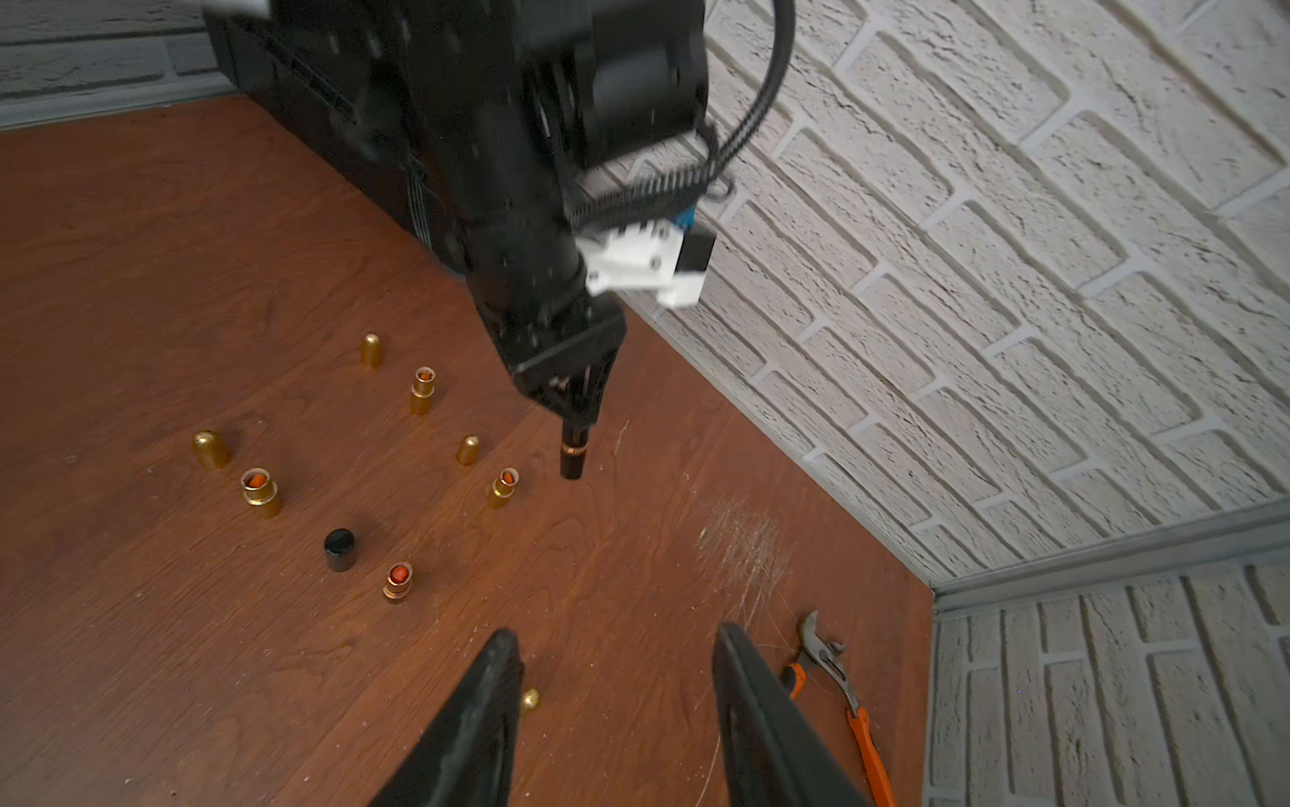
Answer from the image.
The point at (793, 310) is 142 mm above the table.
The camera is 442 mm above the table.
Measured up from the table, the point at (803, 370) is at 91 mm.
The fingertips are 346 mm off the table.
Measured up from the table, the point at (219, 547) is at 0 mm.
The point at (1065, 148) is 408 mm above the table.
